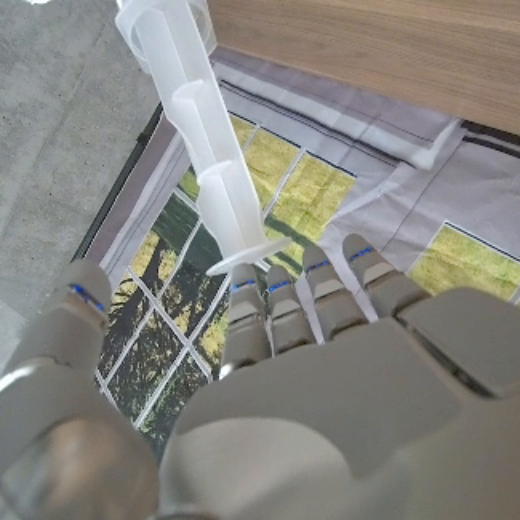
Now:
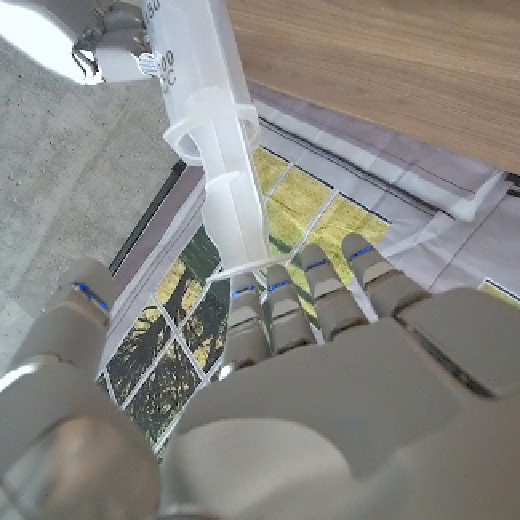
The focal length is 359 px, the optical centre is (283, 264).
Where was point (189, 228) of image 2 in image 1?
[160, 198]
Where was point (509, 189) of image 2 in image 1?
[464, 136]
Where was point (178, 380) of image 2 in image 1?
[161, 347]
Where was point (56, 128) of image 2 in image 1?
[9, 102]
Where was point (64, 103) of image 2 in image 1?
[15, 73]
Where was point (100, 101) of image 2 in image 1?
[53, 70]
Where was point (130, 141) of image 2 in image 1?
[90, 112]
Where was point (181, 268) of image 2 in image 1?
[155, 238]
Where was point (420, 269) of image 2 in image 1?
[385, 218]
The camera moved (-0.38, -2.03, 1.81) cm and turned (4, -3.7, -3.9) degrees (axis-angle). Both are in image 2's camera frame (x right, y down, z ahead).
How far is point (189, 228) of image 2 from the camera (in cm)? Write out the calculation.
Same point in image 1: (160, 198)
Lens distortion: small, but non-square pixels can throw off triangulation
Depth ≈ 82.1 cm
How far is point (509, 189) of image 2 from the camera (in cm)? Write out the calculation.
Same point in image 1: (464, 136)
Lens distortion: small, but non-square pixels can throw off triangulation
Depth ≈ 47.4 cm
